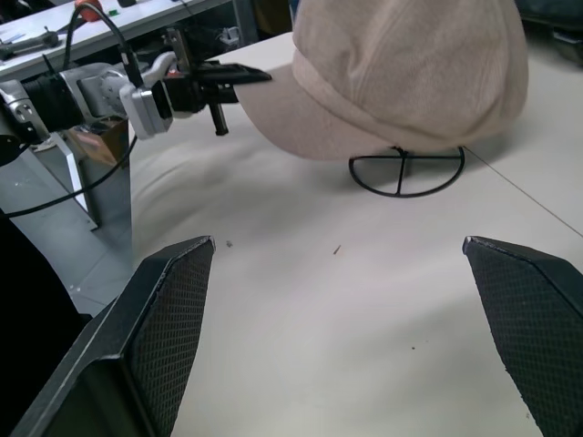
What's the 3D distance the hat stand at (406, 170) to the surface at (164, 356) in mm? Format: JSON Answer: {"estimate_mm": 355}
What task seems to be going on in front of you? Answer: Handling a cap on a stand
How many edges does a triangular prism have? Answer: Nine
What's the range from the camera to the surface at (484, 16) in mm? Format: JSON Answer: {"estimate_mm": 257}
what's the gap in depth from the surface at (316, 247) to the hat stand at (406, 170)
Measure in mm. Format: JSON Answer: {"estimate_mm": 50}
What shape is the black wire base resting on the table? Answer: Round, like a ring
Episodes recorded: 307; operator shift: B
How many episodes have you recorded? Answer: 307 episodes
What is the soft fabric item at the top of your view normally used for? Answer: Wearing on the head
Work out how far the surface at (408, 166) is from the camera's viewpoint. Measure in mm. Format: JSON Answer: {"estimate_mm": 384}
